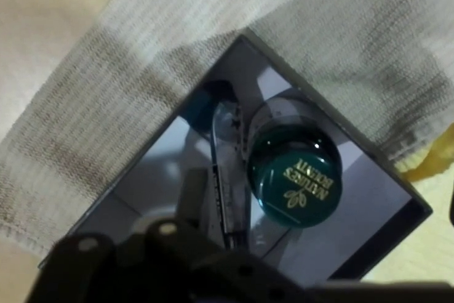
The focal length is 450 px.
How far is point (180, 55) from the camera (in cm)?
30.1
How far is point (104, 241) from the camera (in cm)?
10.8
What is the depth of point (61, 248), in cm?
10.5
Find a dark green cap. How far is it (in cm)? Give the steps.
Location: (299, 177)
Opposite edges: (256, 196), (340, 181)
Size in pixels = √((340 - 256)² + (196 - 181)²) = 85 px
Real size ≈ 3.9 cm
Depth = focal length · real size / size in pixels = 450 · 3.9 / 85 = 20.6 cm
